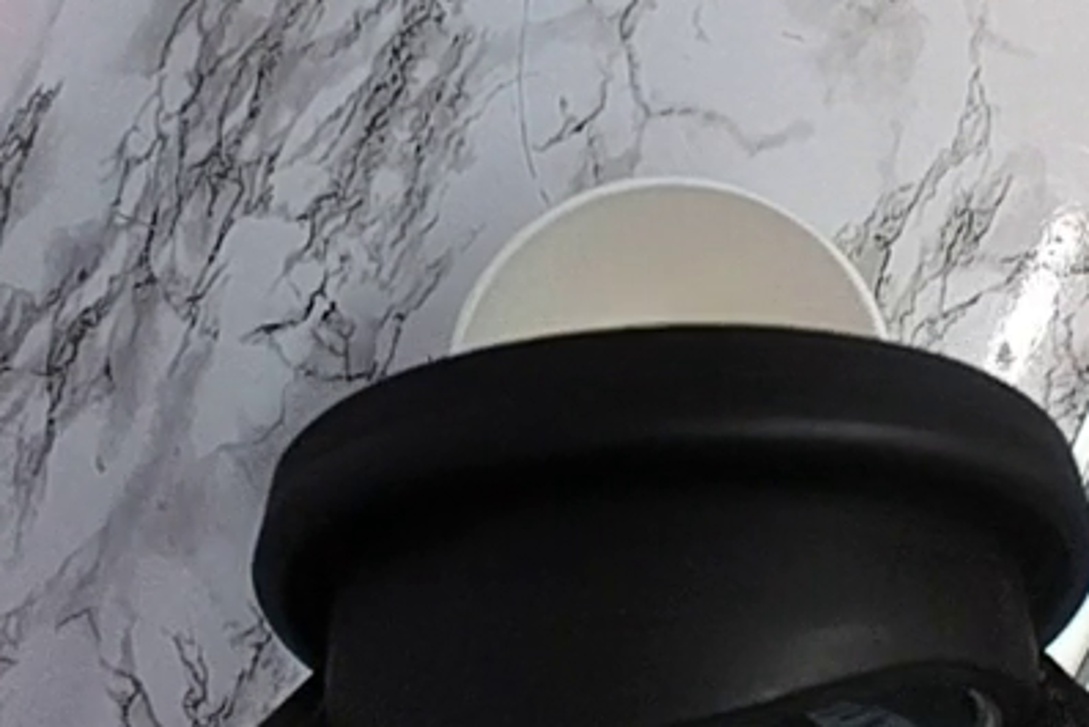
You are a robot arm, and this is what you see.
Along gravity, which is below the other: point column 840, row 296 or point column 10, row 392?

Point column 10, row 392.

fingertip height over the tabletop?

Approx. 18.4 centimeters.

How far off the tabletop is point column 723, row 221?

Approx. 10.8 centimeters.

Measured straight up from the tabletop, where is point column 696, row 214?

Approx. 10.8 centimeters.

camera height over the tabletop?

Approx. 28.7 centimeters.

